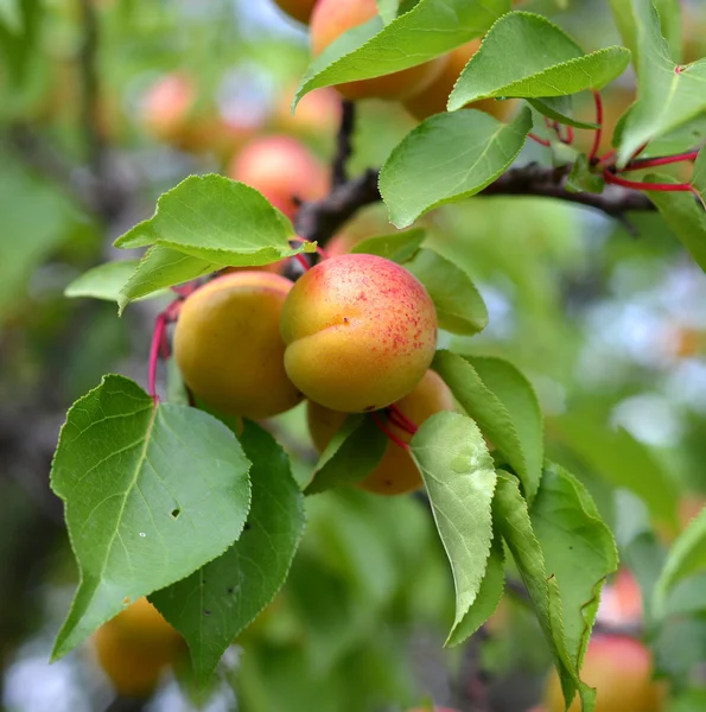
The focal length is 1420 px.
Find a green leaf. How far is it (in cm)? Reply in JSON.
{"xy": [141, 498], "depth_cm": 40.3}
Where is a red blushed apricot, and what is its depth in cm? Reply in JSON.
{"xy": [357, 332], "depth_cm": 41.1}
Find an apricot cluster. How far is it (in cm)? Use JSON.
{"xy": [319, 351], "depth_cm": 40.9}
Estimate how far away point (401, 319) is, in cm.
41.3
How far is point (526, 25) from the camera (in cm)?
40.3
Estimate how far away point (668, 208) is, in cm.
42.9
